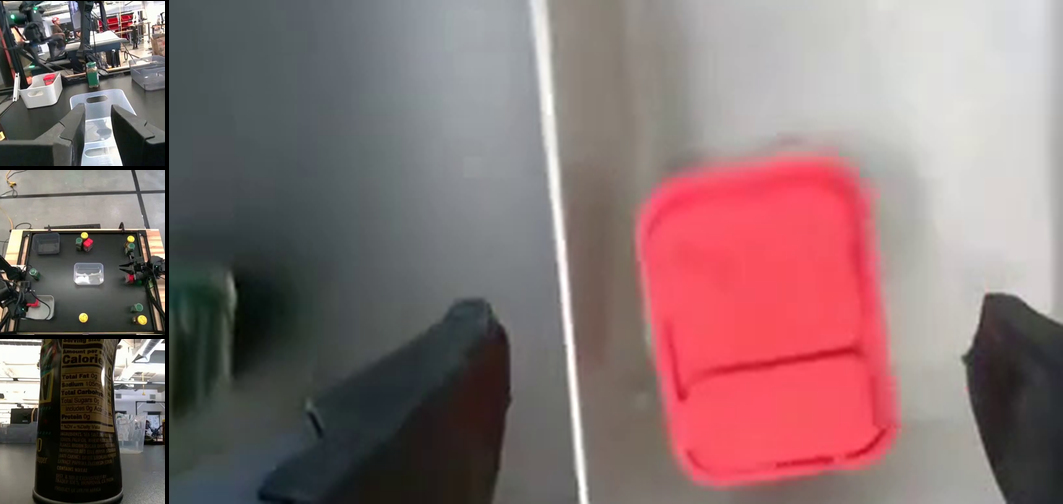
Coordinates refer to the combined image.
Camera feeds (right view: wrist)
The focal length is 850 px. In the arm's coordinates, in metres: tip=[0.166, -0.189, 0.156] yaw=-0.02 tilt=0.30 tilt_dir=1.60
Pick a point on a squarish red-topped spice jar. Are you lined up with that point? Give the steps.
Squarish red-topped spice jar: at (767, 316)
Where the gripper would land: (714, 277)
Offset right in the picture ≈ 0.010 m
Offset up in the picture ≈ -0.008 m
Picture right, in the arm's axes = (cos(yaw), sin(yaw)) = (cos(-0.02), sin(-0.02)) = (1.000, -0.020)
Picture up, in the arm's axes = (-sin(yaw), cos(yaw)) = (0.020, 1.000)
Move = offset right × picture right + offset up × picture up = 0.010 × (1.000, -0.020) + (-0.008) × (0.020, 1.000) = (0.010, -0.008) m
Goal = tip + move = (0.166, -0.189) + (0.010, -0.008) = (0.176, -0.197) m
Length of the move = √(0.010² + (-0.008)²) = 0.013 m
Lined up (within 0.02 m)? 0.013 < 0.02, so yes
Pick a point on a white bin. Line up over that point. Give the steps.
White bin: at (597, 30)
Where the gripper would land: (714, 277)
Offset right in the picture ≈ -0.030 m
Offset up in the picture ≈ 0.059 m
Picture right, in the arm's axes = (cos(yaw), sin(yaw)) = (cos(-0.02), sin(-0.02)) = (1.000, -0.020)
Picture up, in the arm's axes = (-sin(yaw), cos(yaw)) = (0.020, 1.000)
Move = offset right × picture right + offset up × picture up = -0.030 × (1.000, -0.020) + 0.059 × (0.020, 1.000) = (-0.029, 0.060) m
Goal = tip + move = (0.166, -0.189) + (-0.029, 0.060) = (0.137, -0.129) m
Length of the move = √((-0.029)² + 0.060²) = 0.067 m
Lined up before the move (within 0.02 m)? 0.067 ≥ 0.02, so no
